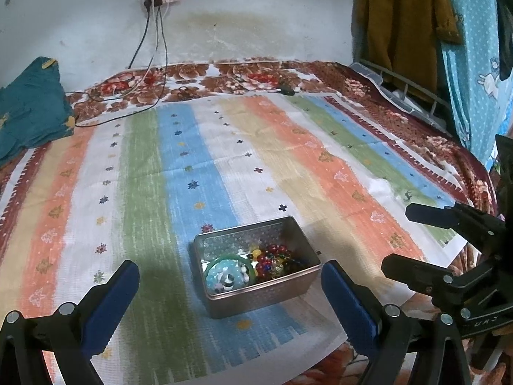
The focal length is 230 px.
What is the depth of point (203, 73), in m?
0.93
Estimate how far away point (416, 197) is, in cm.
43.3
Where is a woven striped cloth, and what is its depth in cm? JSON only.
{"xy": [152, 179], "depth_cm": 46.9}
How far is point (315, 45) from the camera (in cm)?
102.9
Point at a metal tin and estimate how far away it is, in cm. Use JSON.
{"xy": [264, 294], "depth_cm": 25.0}
